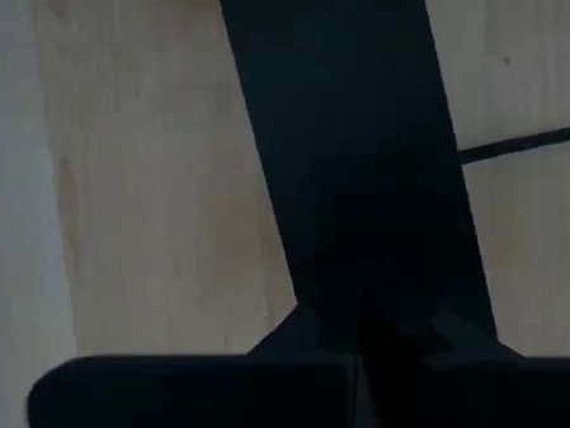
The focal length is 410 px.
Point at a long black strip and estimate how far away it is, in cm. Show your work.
Pixel: (330, 34)
Edges: (264, 172), (452, 130)
Span in pixels = sqrt((452 - 264)**2 + (172 - 130)**2) = 193 px
Physical span ~ 4.3 cm
Depth = focal length * physical span / span in pixels = 410 * 4.3 / 193 = 9.1 cm
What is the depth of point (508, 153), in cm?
13.9
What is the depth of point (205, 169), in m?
0.150
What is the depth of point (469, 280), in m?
0.095
